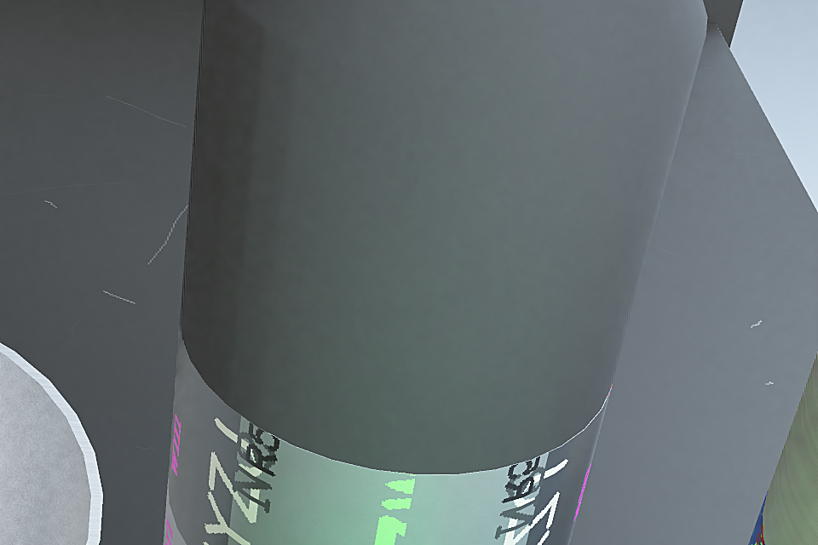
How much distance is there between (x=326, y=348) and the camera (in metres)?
0.272

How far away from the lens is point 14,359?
1.472 feet

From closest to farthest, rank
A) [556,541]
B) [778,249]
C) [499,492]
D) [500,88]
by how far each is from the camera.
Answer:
1. [500,88]
2. [499,492]
3. [556,541]
4. [778,249]

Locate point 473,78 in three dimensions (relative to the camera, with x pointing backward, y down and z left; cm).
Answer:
(-24.1, -2.9, -1.0)

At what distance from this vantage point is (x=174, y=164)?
65.8 centimetres

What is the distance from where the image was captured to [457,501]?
290 millimetres

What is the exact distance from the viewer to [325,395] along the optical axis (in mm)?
277

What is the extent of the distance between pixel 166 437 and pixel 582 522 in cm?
13.8

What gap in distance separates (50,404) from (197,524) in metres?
0.135

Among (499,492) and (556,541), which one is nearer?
(499,492)

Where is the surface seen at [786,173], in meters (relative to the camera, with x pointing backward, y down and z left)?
(-0.727, -0.046, -0.173)

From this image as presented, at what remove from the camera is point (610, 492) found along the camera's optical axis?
52.5cm

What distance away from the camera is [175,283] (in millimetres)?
589

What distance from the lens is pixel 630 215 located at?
0.272 m

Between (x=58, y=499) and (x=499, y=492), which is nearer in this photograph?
(x=499, y=492)

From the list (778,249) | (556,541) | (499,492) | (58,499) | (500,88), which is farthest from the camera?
(778,249)

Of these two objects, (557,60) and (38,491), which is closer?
(557,60)

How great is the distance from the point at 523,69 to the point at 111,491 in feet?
0.956

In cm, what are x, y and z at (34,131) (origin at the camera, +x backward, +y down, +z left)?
(-66.4, -5.9, 15.7)

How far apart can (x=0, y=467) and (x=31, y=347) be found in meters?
0.103

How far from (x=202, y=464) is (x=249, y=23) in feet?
0.313

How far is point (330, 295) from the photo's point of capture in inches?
10.47

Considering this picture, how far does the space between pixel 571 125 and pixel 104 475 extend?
0.291 meters
